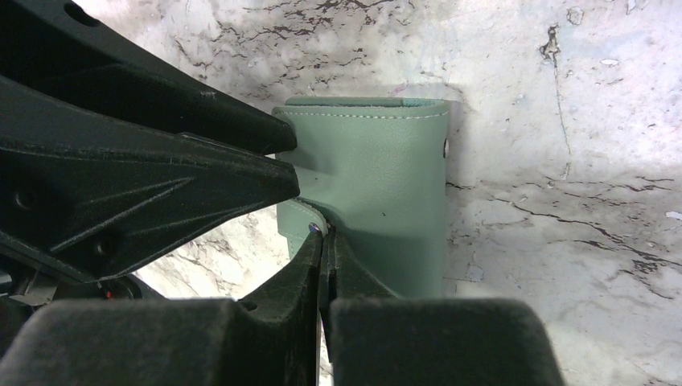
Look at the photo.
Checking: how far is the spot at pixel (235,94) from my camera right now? It's about 0.180 metres away.
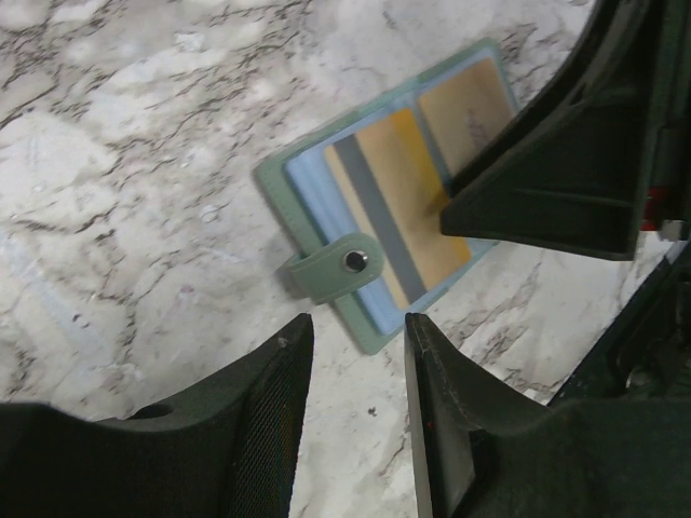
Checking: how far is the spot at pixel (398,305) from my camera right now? It's about 0.226 metres away.
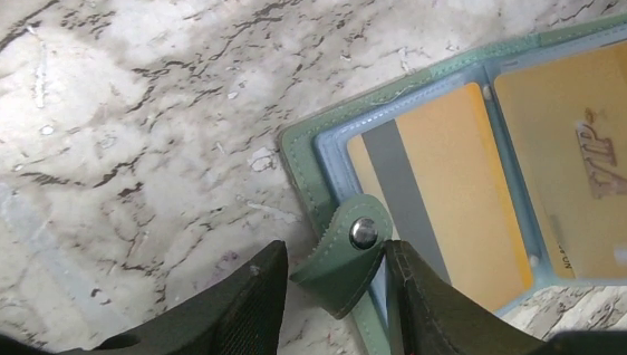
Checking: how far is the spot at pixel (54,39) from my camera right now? It's about 0.132 metres away.
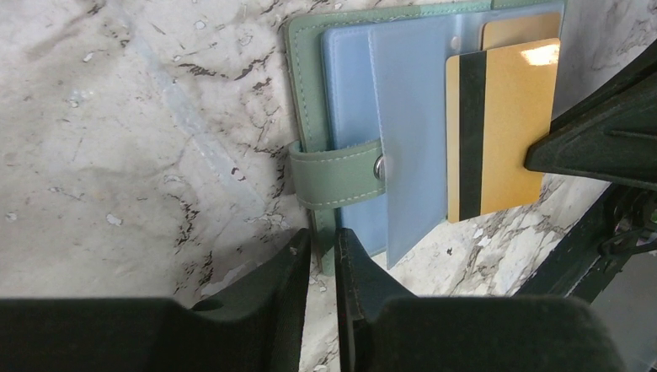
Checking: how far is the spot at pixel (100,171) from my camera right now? It's about 0.108 metres away.
